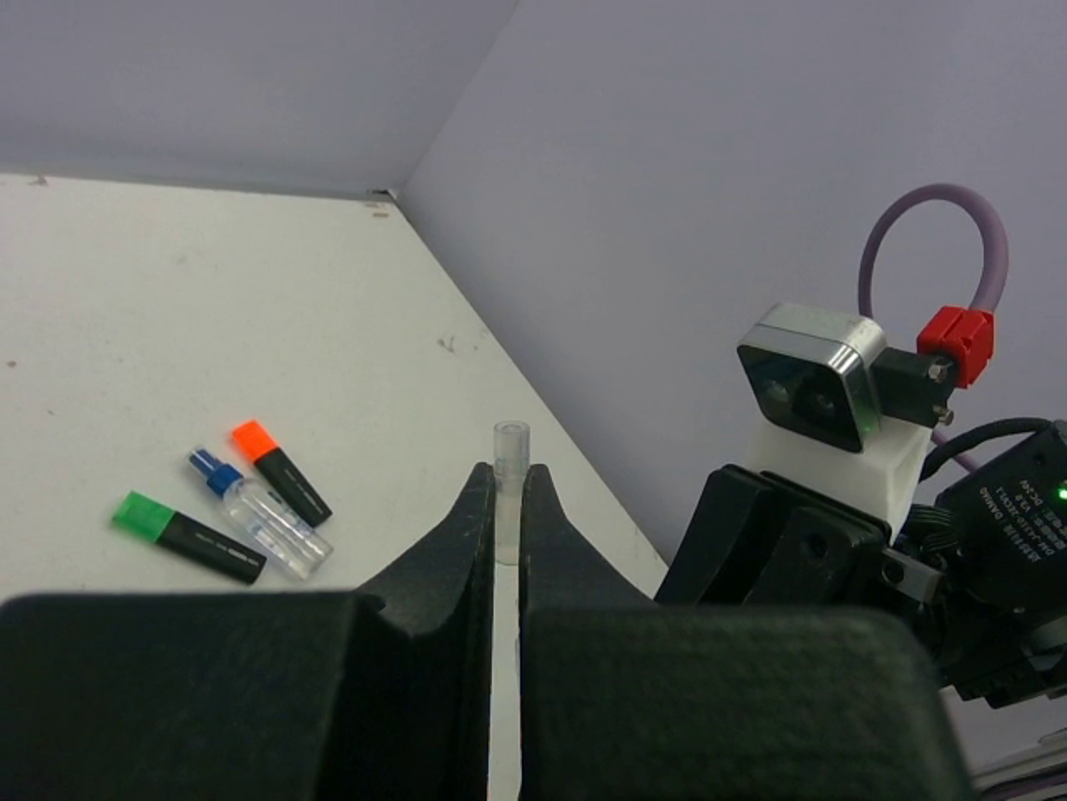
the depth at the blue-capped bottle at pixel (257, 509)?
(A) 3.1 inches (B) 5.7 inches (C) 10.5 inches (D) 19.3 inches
D
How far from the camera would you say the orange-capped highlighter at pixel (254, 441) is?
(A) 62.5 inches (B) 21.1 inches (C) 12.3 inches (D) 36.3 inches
B
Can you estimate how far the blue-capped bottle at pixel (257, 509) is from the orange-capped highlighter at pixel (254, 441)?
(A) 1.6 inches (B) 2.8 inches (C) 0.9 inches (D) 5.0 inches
B
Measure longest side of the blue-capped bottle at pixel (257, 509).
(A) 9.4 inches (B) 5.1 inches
B
